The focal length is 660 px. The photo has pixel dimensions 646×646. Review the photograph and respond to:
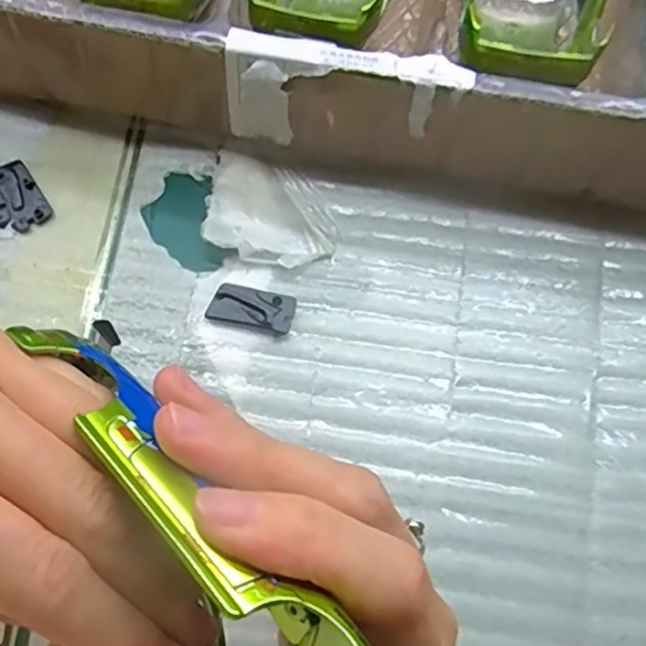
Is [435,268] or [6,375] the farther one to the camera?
[435,268]

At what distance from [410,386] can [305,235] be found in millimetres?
77

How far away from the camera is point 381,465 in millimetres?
249

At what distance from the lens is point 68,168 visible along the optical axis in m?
0.289

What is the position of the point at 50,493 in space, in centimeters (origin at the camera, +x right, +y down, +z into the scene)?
(-5.1, 3.2, 11.4)

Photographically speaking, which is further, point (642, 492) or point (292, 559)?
point (642, 492)

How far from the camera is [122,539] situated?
0.398ft

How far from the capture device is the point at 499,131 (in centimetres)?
27.0

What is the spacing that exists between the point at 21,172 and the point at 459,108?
18.3cm

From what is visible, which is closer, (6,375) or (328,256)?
(6,375)

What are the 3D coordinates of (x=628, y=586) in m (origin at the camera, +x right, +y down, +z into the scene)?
(0.108, 0.095, 0.242)

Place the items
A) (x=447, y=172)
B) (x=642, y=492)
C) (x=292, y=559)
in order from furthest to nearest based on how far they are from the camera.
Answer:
1. (x=447, y=172)
2. (x=642, y=492)
3. (x=292, y=559)

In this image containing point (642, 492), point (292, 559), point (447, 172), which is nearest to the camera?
point (292, 559)

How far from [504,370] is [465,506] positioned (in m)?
0.057

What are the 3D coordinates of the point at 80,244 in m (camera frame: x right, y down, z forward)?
(-0.104, -0.033, 0.276)

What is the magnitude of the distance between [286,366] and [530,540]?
11.1 cm

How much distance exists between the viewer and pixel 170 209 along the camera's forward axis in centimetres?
28.6

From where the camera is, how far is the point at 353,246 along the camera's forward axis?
285 millimetres

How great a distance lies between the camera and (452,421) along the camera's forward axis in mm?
260

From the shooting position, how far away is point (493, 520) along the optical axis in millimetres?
247

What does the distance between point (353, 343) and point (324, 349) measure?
0.040ft

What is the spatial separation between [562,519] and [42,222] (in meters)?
0.241

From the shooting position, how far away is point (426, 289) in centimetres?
28.1
